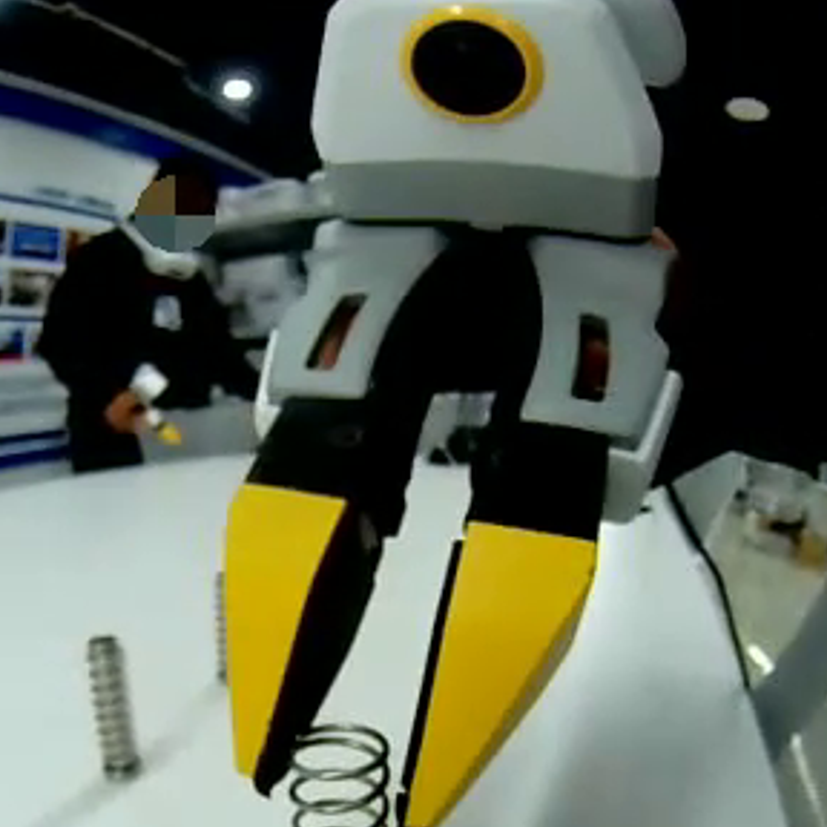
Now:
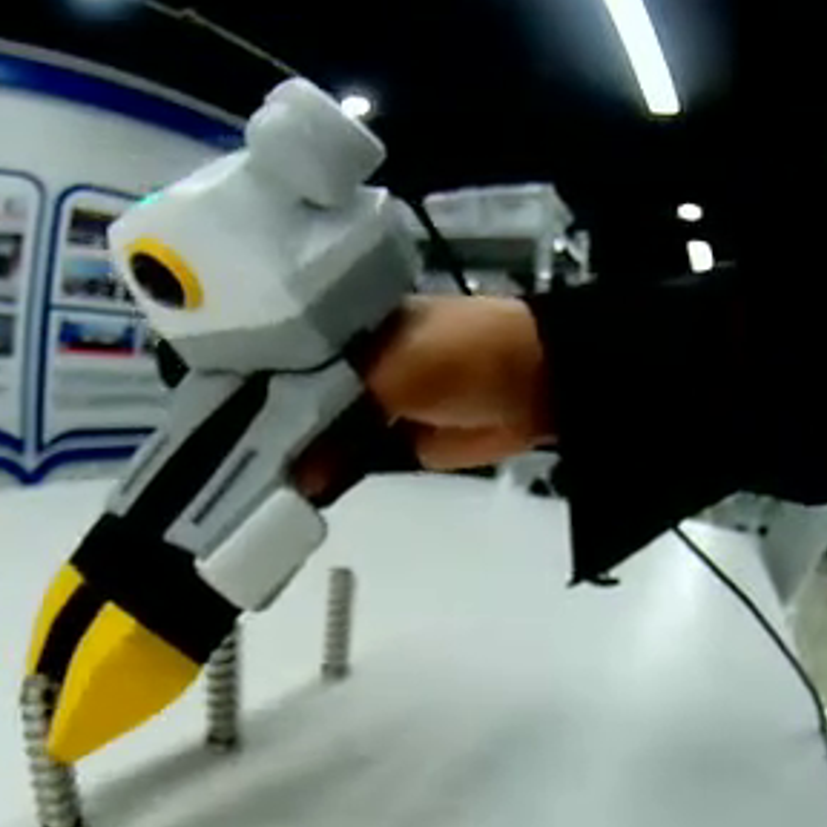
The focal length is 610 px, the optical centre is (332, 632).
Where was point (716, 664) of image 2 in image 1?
[637, 622]
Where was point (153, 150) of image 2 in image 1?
[34, 149]
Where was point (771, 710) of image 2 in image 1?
[693, 665]
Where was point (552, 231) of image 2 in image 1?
hidden
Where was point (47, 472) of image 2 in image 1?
out of view
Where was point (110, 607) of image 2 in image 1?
moved
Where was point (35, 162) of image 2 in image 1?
out of view
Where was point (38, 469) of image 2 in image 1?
out of view
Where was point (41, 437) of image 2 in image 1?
out of view
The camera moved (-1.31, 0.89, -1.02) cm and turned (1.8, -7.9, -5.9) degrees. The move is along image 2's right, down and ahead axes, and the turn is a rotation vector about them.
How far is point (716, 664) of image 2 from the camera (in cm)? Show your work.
Same point in image 1: (637, 622)
Lens distortion: too large to triangulate
Estimated depth ≈ 38.6 cm
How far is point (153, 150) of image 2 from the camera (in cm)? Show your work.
Same point in image 1: (34, 149)
Lens distortion: too large to triangulate
Estimated depth ≈ 189.4 cm
